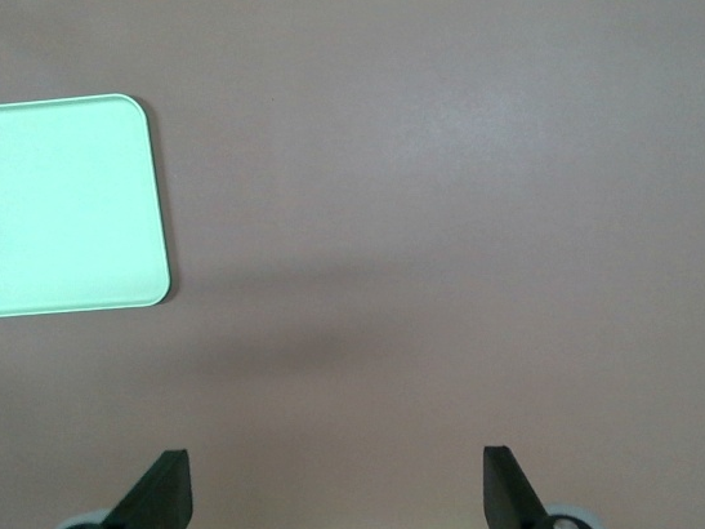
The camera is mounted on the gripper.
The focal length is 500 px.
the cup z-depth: Not found
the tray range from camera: 64.8 cm
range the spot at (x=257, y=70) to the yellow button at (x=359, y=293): Not found
